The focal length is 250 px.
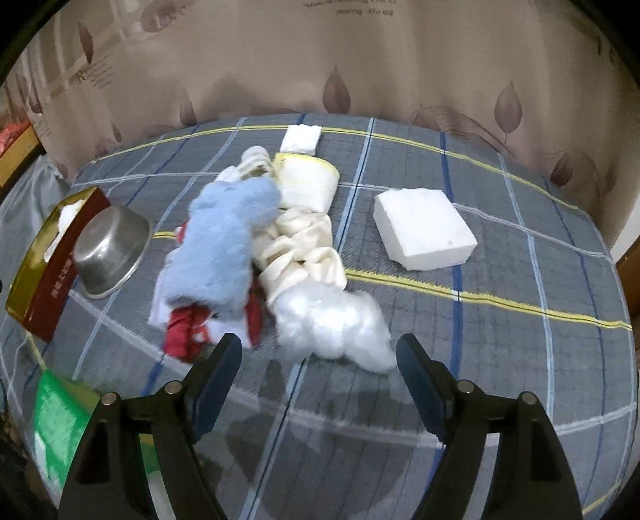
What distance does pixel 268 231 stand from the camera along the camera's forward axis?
0.173 meters

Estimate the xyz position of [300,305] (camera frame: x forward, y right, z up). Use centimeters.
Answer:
(13.8, -1.0, -1.9)

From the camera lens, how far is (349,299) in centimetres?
13.5

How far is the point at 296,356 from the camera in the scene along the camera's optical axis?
15.3 cm

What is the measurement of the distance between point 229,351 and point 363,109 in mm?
360

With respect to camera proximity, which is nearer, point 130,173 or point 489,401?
point 489,401

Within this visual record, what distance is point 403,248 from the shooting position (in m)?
0.168

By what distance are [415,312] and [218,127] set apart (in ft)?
1.347

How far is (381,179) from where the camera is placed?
0.252 m

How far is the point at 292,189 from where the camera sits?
216mm

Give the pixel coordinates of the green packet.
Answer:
[60,420]

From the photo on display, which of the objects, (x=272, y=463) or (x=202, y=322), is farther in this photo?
(x=202, y=322)

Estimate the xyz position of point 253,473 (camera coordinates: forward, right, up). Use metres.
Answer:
(0.110, -0.040, -0.125)

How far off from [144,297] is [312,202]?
0.178m

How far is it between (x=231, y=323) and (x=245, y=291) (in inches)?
1.29

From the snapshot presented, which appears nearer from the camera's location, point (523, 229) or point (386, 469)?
point (386, 469)

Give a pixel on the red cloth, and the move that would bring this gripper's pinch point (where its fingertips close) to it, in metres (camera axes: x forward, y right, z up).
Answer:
(186, 332), offset (0.014, -0.089, -0.004)

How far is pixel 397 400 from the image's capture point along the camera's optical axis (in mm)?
134

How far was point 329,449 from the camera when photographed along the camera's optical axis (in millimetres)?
119
